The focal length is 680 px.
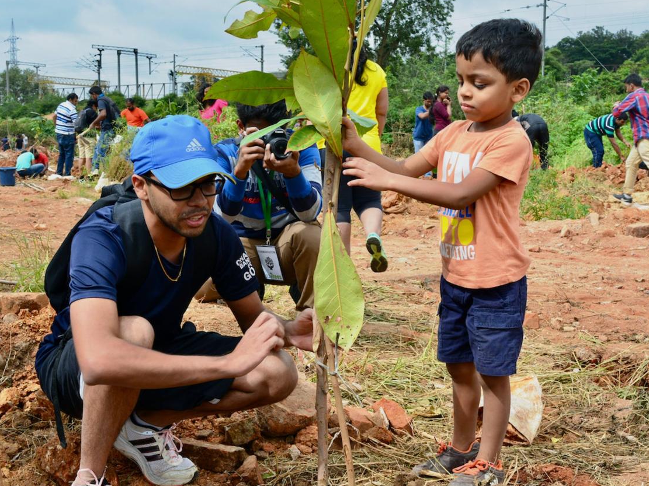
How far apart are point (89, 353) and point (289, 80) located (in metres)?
0.87

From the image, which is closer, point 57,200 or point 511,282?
point 511,282

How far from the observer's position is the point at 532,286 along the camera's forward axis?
5.21 meters

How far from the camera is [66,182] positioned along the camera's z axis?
446 inches

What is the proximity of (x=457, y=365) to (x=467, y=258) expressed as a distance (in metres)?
0.40

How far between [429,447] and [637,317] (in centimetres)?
243

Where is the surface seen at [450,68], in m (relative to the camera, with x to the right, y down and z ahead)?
(4.50, -6.22, 24.21)

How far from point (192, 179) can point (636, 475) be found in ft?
5.75

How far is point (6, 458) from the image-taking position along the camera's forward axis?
94.0 inches

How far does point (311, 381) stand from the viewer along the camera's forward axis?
3.10 m

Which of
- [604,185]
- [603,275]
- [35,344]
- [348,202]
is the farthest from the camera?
[604,185]

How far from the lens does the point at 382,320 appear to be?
4203 millimetres

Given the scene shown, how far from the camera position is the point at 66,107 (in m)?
11.2

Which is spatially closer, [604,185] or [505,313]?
[505,313]

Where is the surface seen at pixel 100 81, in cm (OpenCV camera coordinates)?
(-1434, -1031, 4371)

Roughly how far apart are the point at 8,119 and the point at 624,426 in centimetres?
3558

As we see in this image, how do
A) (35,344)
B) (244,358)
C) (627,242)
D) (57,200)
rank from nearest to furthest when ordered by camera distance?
(244,358), (35,344), (627,242), (57,200)

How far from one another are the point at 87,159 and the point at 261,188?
890 centimetres

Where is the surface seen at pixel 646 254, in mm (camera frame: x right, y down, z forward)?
(3121, 108, 6563)

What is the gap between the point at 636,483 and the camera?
2208 mm

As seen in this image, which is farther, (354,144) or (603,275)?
(603,275)

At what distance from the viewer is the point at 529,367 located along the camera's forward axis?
134 inches

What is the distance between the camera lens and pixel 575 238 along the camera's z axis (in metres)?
7.21
